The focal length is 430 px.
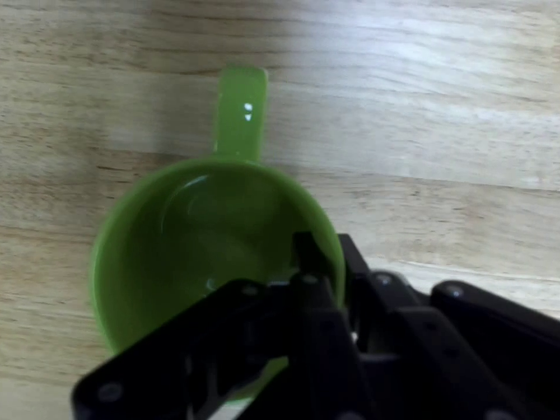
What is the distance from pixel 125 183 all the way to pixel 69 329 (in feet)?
0.35

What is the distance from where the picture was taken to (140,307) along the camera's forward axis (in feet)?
0.56

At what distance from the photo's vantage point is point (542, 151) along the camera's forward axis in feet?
0.88

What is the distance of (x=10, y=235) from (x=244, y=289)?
0.23 meters

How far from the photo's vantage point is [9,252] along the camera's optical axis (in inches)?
10.77

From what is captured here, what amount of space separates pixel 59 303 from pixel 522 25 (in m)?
0.34

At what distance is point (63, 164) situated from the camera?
0.883ft

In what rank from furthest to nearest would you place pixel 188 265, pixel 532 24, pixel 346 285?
pixel 532 24, pixel 188 265, pixel 346 285

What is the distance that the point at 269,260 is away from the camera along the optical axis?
0.725 ft

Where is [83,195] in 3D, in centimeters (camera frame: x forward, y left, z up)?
(27.0, 12.8, 0.9)

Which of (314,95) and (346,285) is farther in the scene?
(314,95)

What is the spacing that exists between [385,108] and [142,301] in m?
0.18

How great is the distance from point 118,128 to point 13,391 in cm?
19.4

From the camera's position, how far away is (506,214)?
10.61 inches

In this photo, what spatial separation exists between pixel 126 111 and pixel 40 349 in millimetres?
170

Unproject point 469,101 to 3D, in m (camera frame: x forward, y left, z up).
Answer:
(0.265, -0.113, 0.065)

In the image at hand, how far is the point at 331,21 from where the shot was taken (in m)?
0.26

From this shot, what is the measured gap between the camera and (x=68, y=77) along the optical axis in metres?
0.27

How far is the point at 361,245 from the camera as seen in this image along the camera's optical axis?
0.27 m

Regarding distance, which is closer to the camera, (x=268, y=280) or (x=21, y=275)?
(x=268, y=280)

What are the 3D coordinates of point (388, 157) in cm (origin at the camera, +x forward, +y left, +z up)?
(26.8, -6.6, 3.2)

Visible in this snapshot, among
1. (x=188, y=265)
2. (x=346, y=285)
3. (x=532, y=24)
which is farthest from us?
(x=532, y=24)
